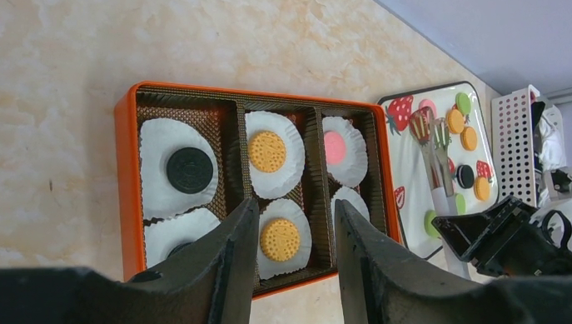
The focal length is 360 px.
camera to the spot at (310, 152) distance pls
43.3 centimetres.
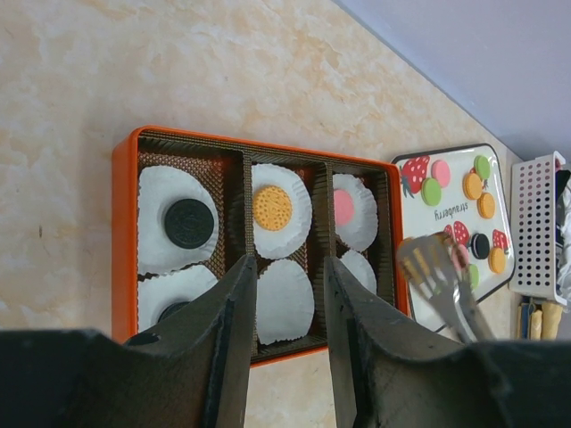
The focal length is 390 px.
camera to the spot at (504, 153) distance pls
80.2 centimetres.
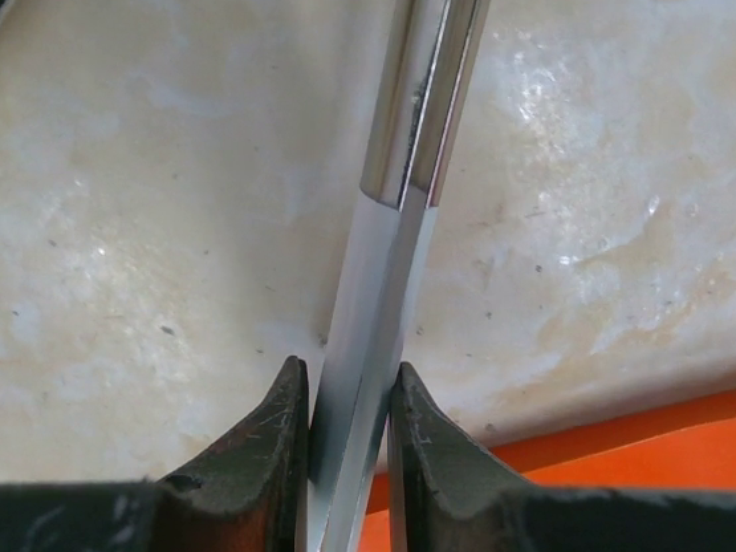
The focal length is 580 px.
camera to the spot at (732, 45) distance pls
12.9 centimetres.
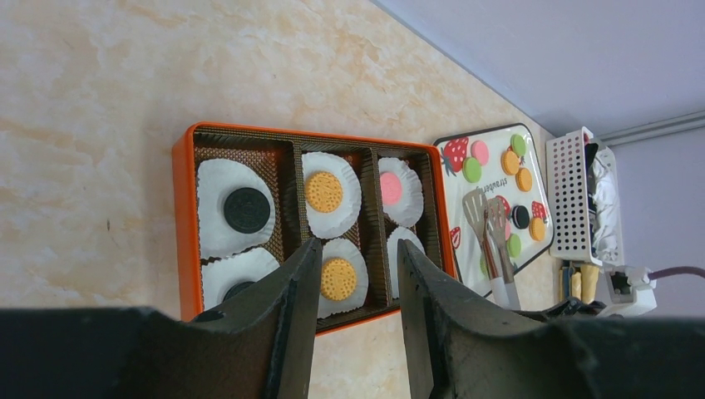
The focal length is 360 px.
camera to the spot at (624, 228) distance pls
84.2 centimetres.
